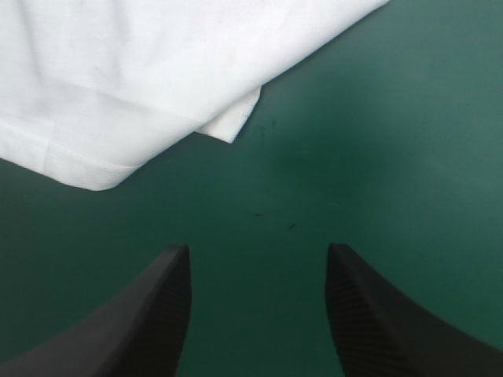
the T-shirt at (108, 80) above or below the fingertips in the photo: Above.
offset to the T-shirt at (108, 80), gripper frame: Left: 0.077 meters, up: 0.045 meters and forward: 0.106 meters.
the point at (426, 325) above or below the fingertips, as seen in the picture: Below.
